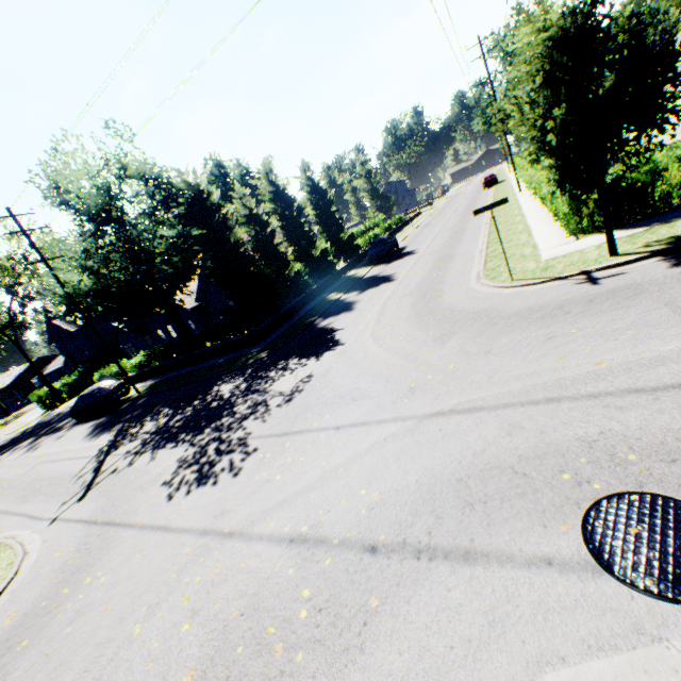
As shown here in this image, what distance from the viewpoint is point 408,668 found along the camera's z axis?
3.15 meters

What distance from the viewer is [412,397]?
7340 millimetres

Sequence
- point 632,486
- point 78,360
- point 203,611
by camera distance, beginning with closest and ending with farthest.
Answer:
point 632,486
point 203,611
point 78,360

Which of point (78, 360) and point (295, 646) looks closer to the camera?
point (295, 646)

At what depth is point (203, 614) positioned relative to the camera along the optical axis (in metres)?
4.66

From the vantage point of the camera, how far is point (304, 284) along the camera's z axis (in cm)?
2542

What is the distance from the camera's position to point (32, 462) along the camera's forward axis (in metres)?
17.7

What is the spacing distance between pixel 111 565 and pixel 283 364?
8.24 metres

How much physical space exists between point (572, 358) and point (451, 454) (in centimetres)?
300

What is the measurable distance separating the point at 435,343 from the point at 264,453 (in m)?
5.25

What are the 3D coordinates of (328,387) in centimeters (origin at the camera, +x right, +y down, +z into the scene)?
(-35, 136, 977)

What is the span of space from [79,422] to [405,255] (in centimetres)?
2510

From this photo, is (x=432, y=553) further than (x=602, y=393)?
No

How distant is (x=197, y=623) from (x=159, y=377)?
22437 mm

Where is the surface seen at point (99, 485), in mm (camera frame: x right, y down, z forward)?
(-7537, 4542, 10648)

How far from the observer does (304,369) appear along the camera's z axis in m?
12.1

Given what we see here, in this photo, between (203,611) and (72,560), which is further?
(72,560)

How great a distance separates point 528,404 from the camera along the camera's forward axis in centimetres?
559

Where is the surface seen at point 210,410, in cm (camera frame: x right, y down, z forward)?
(-482, 258, 1260)

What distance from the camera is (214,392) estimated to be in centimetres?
1460

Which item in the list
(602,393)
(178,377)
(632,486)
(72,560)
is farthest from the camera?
(178,377)

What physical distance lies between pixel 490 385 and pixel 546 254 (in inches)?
300

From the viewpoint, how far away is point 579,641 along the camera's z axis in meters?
2.82
